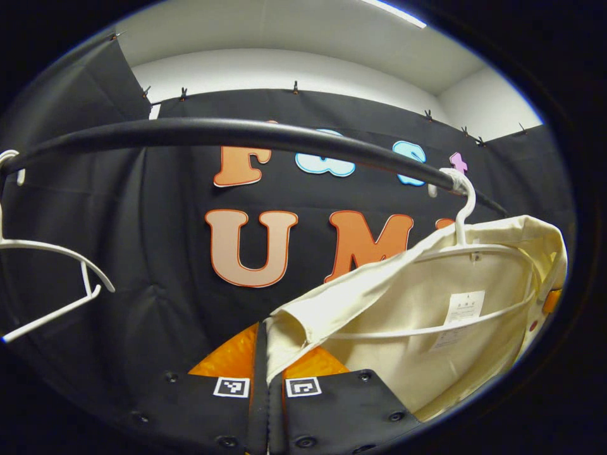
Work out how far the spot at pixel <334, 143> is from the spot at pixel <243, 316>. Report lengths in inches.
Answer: 30.4 in
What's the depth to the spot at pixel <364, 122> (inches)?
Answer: 32.1 in
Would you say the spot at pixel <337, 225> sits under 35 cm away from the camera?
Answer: No
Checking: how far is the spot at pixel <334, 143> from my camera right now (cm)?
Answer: 10.6 cm
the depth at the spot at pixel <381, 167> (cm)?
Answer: 12.8 cm
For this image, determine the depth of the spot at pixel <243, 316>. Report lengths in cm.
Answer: 68.7 cm
